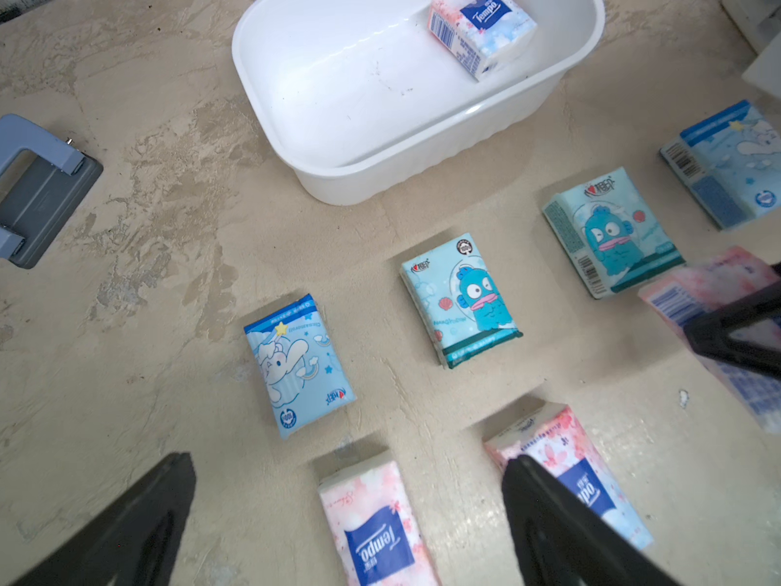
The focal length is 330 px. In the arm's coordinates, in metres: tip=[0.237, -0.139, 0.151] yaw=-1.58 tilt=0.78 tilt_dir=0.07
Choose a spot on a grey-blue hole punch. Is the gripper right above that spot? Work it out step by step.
Grey-blue hole punch: pixel (16, 235)
Spot straight below the gripper: (365, 426)
Offset right in the picture ≈ -0.273 m
Offset up in the picture ≈ 0.130 m
Picture right, in the arm's axes = (cos(yaw), sin(yaw)) = (cos(-1.58), sin(-1.58)) = (-0.009, -1.000)
Picture up, in the arm's axes = (-sin(yaw), cos(yaw)) = (1.000, -0.009)
Move = offset right · picture right + offset up · picture up = -0.273 · (-0.009, -1.000) + 0.130 · (1.000, -0.009) = (0.132, 0.272) m
Target = tip + move = (0.237, -0.139) + (0.132, 0.272) = (0.369, 0.133) m
Distance to move = √(0.132² + 0.272²) = 0.302 m
Lined up (within 0.02 m)? 0.302 ≥ 0.02, so no
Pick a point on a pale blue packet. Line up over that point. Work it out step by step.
Pale blue packet: pixel (309, 389)
Spot straight below the gripper: (365, 426)
Offset right in the picture ≈ -0.034 m
Offset up in the picture ≈ 0.022 m
Picture right, in the arm's axes = (cos(yaw), sin(yaw)) = (cos(-1.58), sin(-1.58)) = (-0.009, -1.000)
Picture up, in the arm's axes = (-sin(yaw), cos(yaw)) = (1.000, -0.009)
Move = offset right · picture right + offset up · picture up = -0.034 · (-0.009, -1.000) + 0.022 · (1.000, -0.009) = (0.022, 0.034) m
Target = tip + move = (0.237, -0.139) + (0.022, 0.034) = (0.259, -0.105) m
Distance to move = √(0.022² + 0.034²) = 0.040 m
Lined up already (within 0.02 m)? 0.040 ≥ 0.02, so no
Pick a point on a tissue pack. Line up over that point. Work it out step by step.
Tissue pack: pixel (618, 245)
Spot straight below the gripper: (365, 426)
Offset right in the picture ≈ 0.166 m
Offset up in the picture ≈ 0.105 m
Picture right, in the arm's axes = (cos(yaw), sin(yaw)) = (cos(-1.58), sin(-1.58)) = (-0.009, -1.000)
Picture up, in the arm's axes = (-sin(yaw), cos(yaw)) = (1.000, -0.009)
Move = offset right · picture right + offset up · picture up = 0.166 · (-0.009, -1.000) + 0.105 · (1.000, -0.009) = (0.104, -0.167) m
Target = tip + move = (0.237, -0.139) + (0.104, -0.167) = (0.341, -0.306) m
Distance to move = √(0.104² + (-0.167)²) = 0.197 m
Lined up already (within 0.02 m)? 0.197 ≥ 0.02, so no
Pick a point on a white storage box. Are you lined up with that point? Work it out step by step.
White storage box: pixel (367, 104)
Spot straight below the gripper: (365, 426)
Offset right in the picture ≈ 0.005 m
Offset up in the picture ≈ 0.242 m
Picture right, in the arm's axes = (cos(yaw), sin(yaw)) = (cos(-1.58), sin(-1.58)) = (-0.009, -1.000)
Picture up, in the arm's axes = (-sin(yaw), cos(yaw)) = (1.000, -0.009)
Move = offset right · picture right + offset up · picture up = 0.005 · (-0.009, -1.000) + 0.242 · (1.000, -0.009) = (0.242, -0.007) m
Target = tip + move = (0.237, -0.139) + (0.242, -0.007) = (0.479, -0.146) m
Distance to move = √(0.242² + (-0.007)²) = 0.242 m
Lined up (within 0.02 m)? 0.242 ≥ 0.02, so no
